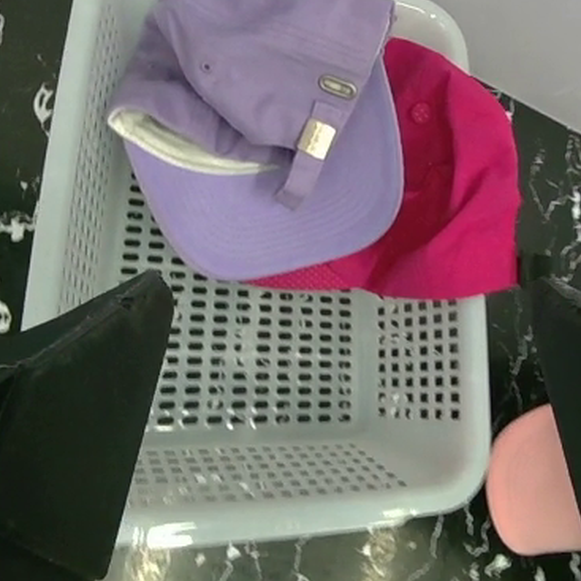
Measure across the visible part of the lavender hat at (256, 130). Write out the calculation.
Actual span ≈ 16.8 cm
Opposite edges: (123, 138), (397, 123)
Span in the image = √((397 − 123)² + (138 − 123)²) = 274 px
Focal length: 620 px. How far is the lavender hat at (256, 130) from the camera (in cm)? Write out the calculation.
Depth = focal length × actual span / span in the image = 620 × 16.8 / 274 = 38.0 cm
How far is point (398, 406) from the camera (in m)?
0.43
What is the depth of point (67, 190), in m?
0.31
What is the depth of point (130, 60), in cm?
41.5
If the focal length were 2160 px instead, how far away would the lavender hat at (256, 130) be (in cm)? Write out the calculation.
Depth = focal length × actual span / span in the image = 2160 × 16.8 / 274 = 132.4 cm
